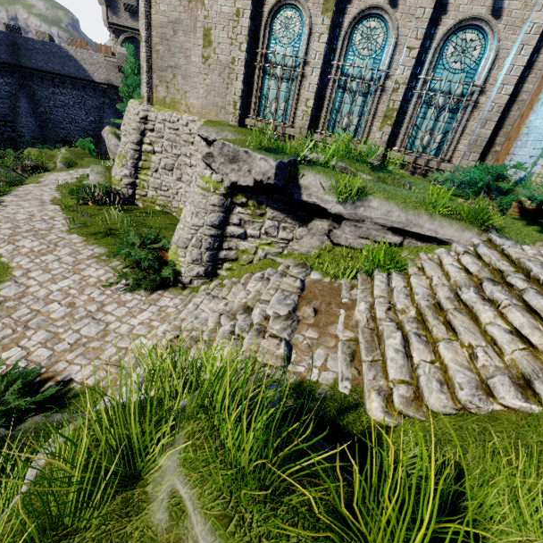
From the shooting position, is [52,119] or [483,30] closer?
[483,30]

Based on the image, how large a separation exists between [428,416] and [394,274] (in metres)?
3.36

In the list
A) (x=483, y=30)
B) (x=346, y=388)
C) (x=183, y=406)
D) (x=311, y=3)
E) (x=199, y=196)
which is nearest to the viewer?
(x=183, y=406)

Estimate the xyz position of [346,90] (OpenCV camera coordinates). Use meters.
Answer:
(2.77, -6.69, 10.60)

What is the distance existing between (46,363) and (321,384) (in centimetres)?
573

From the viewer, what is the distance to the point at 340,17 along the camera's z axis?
9.77m

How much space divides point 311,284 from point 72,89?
128ft

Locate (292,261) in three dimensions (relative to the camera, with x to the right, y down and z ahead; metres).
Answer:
(0.62, -0.30, 8.39)

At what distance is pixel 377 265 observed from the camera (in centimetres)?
693

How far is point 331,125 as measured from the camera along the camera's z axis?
36.8ft

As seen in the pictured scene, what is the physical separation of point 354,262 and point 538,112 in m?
7.11

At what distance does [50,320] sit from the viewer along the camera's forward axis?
698 centimetres

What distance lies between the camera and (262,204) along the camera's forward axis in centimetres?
828

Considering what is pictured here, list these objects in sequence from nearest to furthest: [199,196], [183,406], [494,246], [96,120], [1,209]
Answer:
[183,406] < [494,246] < [199,196] < [1,209] < [96,120]

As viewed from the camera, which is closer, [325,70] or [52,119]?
[325,70]

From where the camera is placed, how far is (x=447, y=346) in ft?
13.5

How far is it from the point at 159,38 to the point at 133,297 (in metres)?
11.5

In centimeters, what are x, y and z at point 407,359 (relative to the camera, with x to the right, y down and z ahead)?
(203, 131, 422)

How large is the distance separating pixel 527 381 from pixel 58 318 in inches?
357

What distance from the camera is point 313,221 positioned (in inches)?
330

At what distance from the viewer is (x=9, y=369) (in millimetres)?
5783

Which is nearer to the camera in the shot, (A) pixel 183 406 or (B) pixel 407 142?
(A) pixel 183 406

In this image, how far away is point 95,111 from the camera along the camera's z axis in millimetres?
32764
